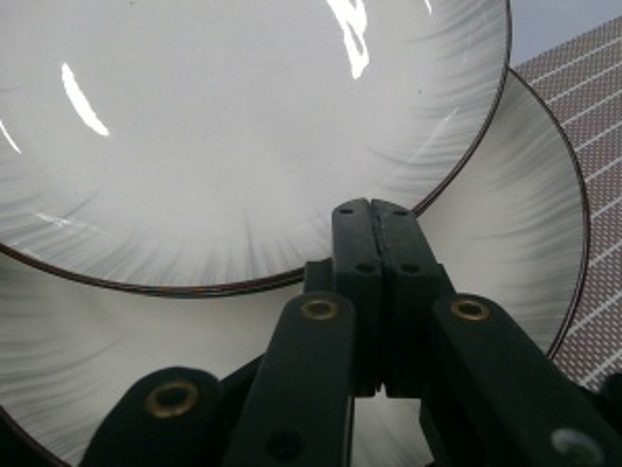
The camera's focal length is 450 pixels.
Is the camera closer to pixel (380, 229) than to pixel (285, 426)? no
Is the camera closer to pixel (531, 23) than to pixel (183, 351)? no
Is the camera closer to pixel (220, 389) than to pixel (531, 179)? yes
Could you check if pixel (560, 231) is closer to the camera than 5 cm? no
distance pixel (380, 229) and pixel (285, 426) 5.5 cm
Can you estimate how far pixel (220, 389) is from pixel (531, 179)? 11.7 cm
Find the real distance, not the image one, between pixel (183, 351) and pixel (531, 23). 22.0 cm
